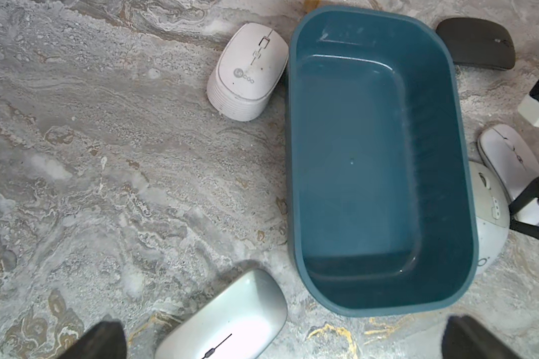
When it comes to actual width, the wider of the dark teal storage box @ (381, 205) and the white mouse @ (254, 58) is the dark teal storage box.
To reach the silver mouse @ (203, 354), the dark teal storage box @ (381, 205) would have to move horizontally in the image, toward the left.
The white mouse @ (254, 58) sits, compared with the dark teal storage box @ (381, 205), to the left in the photo.
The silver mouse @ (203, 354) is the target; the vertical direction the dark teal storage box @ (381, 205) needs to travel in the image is down.
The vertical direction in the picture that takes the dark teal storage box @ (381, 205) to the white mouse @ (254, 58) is up.
